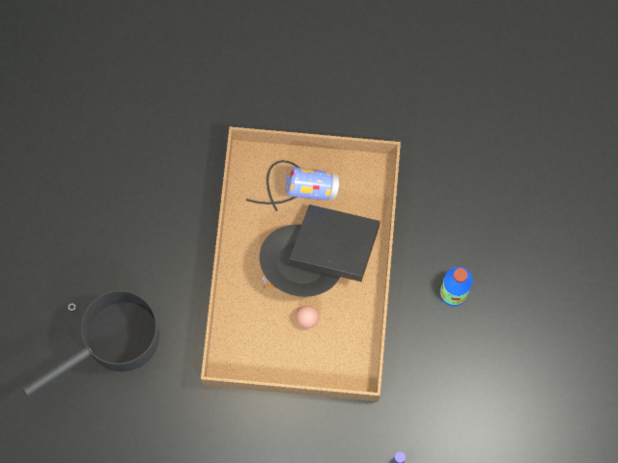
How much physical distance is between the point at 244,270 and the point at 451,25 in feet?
2.598

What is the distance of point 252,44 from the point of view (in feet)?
12.620

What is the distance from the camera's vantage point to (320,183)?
3.667 metres

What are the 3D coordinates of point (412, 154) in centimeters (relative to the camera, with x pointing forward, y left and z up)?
(377.0, -24.6, 18.2)

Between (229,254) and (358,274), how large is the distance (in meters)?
0.324

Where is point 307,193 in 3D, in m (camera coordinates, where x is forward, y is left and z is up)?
(3.670, 0.003, 0.088)

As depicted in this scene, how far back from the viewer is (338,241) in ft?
11.902

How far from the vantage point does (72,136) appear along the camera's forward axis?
377.7 centimetres

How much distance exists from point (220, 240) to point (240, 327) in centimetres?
20.7

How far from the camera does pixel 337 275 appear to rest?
359.3 centimetres

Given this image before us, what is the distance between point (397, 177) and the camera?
3674 millimetres

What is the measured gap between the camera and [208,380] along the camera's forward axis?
3.547 metres

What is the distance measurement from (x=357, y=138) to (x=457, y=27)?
40.6 cm

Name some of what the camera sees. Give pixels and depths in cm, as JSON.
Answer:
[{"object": "jar", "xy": [311, 183], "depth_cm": 366.2}]

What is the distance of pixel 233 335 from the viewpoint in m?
3.641
